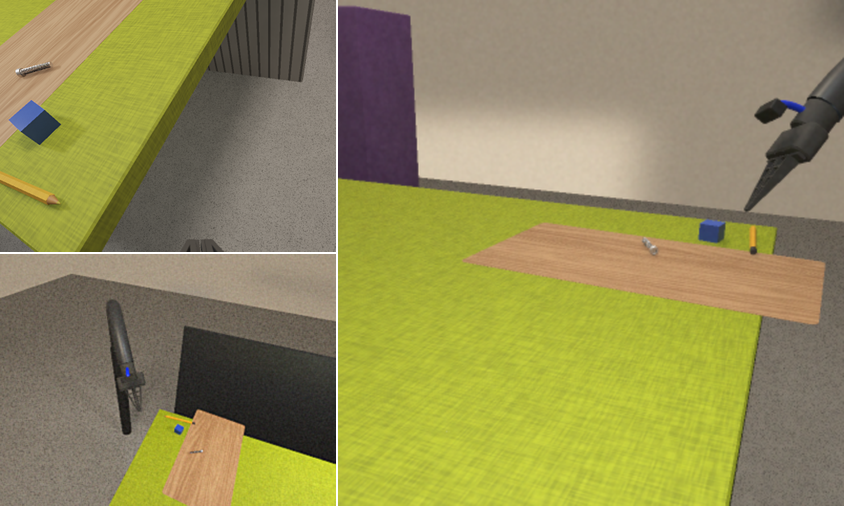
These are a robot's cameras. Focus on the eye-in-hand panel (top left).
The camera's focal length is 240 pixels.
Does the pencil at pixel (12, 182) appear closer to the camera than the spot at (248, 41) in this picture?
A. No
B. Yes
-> B. Yes
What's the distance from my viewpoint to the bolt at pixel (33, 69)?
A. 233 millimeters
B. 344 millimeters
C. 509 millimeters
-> B. 344 millimeters
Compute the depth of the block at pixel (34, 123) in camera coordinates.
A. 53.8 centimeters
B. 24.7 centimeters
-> B. 24.7 centimeters
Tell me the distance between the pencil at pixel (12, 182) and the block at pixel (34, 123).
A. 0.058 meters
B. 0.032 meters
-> A. 0.058 meters
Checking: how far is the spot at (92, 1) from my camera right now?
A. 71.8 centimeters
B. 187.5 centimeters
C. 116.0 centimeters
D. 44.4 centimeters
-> D. 44.4 centimeters
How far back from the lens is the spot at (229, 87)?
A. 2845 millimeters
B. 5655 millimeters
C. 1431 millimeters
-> C. 1431 millimeters
